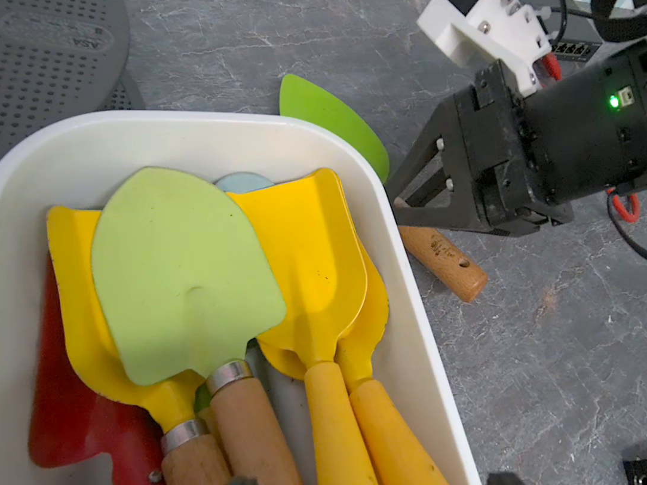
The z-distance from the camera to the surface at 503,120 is nineteen centimetres.
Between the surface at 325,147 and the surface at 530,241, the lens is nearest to the surface at 325,147.
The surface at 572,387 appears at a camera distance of twenty-five centimetres.
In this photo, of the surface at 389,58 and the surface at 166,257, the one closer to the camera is the surface at 166,257.
